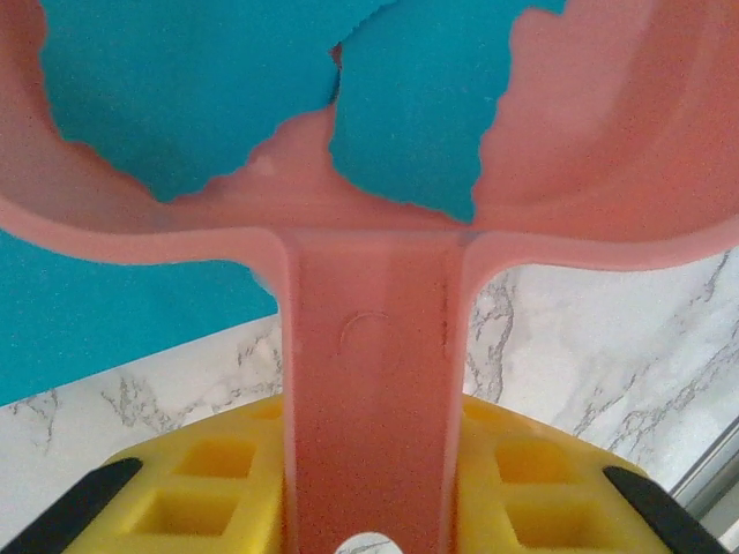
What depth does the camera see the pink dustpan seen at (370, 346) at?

I'd estimate 5.7 cm.

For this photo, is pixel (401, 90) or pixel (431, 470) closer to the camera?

Pixel (431, 470), it seems.

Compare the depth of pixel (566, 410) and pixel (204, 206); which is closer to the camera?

That would be pixel (204, 206).

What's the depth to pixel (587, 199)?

9.2 cm, roughly.

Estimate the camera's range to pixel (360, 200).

It's roughly 10.0 cm from the lens.

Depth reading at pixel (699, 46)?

Looks like 8.5 cm.

